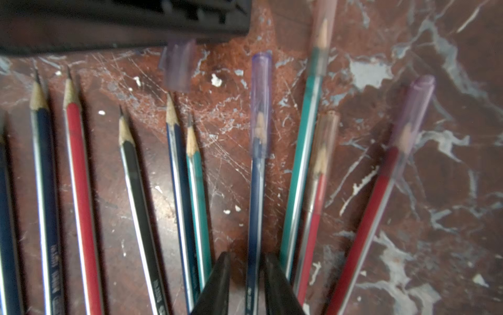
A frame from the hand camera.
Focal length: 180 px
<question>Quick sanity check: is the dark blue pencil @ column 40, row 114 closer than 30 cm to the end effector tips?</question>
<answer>yep</answer>
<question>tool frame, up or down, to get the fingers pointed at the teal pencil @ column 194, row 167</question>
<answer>up</answer>
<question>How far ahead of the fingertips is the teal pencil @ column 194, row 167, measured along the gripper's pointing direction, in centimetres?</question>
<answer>1.8 cm</answer>
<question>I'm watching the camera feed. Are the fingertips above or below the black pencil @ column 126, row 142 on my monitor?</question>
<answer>below</answer>
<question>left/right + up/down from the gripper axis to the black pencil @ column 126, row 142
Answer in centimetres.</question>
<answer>6.2 cm left, 5.4 cm up</answer>
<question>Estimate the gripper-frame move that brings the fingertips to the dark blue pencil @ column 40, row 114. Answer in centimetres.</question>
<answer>10.9 cm left, 6.6 cm up, 2.9 cm forward</answer>
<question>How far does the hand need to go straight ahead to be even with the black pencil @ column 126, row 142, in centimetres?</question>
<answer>2.2 cm</answer>
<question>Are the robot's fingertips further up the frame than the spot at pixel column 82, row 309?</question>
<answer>yep</answer>
